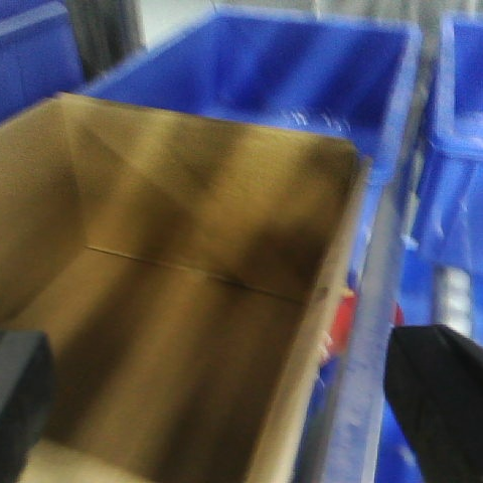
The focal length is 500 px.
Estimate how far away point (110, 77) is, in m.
0.65
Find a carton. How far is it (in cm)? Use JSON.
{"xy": [172, 333], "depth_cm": 50.5}
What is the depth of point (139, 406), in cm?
44.2
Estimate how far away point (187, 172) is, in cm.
50.3
